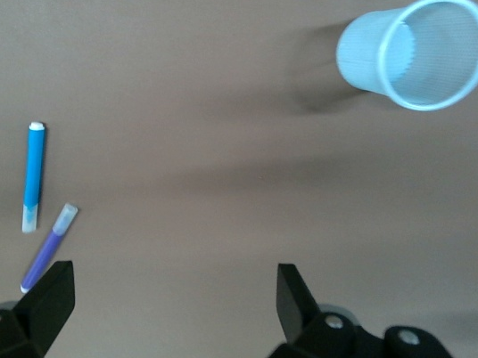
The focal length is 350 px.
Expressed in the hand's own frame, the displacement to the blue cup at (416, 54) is 0.238 m to the right, 0.132 m up and 0.209 m forward.
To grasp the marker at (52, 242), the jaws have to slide left.
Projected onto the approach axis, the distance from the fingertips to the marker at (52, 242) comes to 0.242 m.
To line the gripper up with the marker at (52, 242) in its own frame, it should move 0.167 m to the left and 0.085 m down.
